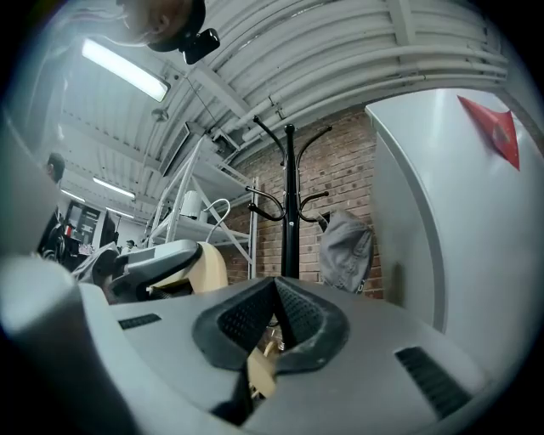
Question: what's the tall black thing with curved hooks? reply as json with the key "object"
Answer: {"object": "coat rack"}

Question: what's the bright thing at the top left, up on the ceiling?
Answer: a ceiling light

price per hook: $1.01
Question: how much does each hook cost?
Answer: each hook costs $1.01.

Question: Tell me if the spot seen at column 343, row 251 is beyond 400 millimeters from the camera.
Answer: Nope

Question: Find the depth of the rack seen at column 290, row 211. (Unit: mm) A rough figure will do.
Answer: Roughly 381 millimeters

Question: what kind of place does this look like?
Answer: an indoor workshop or lab

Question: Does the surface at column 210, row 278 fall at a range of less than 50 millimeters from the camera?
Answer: Nope

